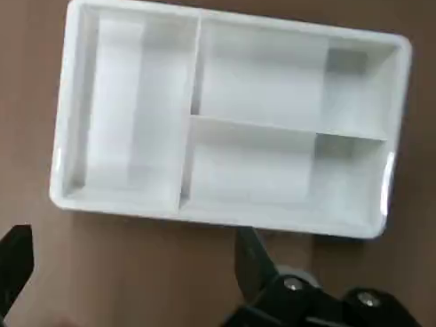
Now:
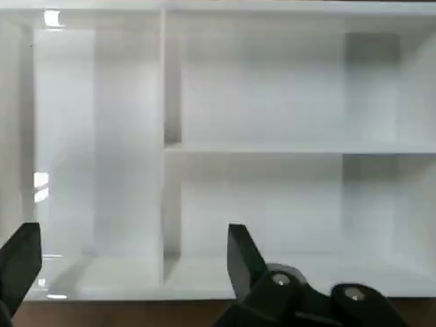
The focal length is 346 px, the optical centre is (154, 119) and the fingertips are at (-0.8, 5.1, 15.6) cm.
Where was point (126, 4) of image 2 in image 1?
[174, 11]
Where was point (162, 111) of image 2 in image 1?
[191, 89]
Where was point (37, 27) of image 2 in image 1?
[102, 18]
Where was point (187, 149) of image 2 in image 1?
[206, 118]
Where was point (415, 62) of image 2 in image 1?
[374, 75]
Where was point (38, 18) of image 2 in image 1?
[103, 11]
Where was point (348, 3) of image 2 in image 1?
[331, 28]
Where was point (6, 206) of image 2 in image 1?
[71, 151]
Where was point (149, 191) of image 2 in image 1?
[173, 146]
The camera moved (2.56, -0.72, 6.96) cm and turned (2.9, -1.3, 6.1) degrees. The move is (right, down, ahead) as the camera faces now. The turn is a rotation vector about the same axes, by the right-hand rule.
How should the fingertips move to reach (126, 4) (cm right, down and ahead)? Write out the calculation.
Same point in image 1: (174, 11)
Lens distortion: small
Without the rotation = (174, 11) rotated by (-2.9, 1.3, -6.1) degrees = (171, 28)
Shift in x = 171 - 126 = 45 px
Pixels from centre = 171 - 154 = 17 px
Depth = (focal length · move right - pixels from centre · move ahead) / shift = (346 · 2.56 - 17 · 6.96) / 45 = (885.76 - 118.32) / 45 = 767.44 / 45 = 17.1 cm
Right of the camera = (x - centre x) · depth / focal length = (126 - 154) · 17.1 / 346 = -1.4 cm
Down from the camera = (y - centre y) · depth / focal length = (4 - 119) · 17.1 / 346 = -5.7 cm
From the fingertips = (right, down, depth) - fingertips = (-1.4, -5.7, 17.1) - (-0.8, 5.1, 15.6) = (-0.6, -10.8, 1.5) cm
Between the fingers? no
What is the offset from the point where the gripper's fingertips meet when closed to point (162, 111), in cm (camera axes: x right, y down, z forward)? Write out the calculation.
Same point in image 1: (191, 89)
Lens distortion: small
Without the rotation = (191, 89) rotated by (-2.9, 1.3, -6.1) degrees = (196, 102)
Shift in x = 196 - 162 = 34 px
Pixels from centre = 196 - 154 = 42 px
Depth = (focal length · move right - pixels from centre · move ahead) / shift = (346 · 2.56 - 42 · 6.96) / 34 = (885.76 - 292.32) / 34 = 593.44 / 34 = 17.5 cm
Right of the camera = (x - centre x) · depth / focal length = (162 - 154) · 17.5 / 346 = 0.4 cm
Down from the camera = (y - centre y) · depth / focal length = (111 - 119) · 17.5 / 346 = -0.4 cm
From the fingertips = (right, down, depth) - fingertips = (0.4, -0.4, 17.5) - (-0.8, 5.1, 15.6) = (1.2, -5.5, 1.9) cm
Between the fingers? no
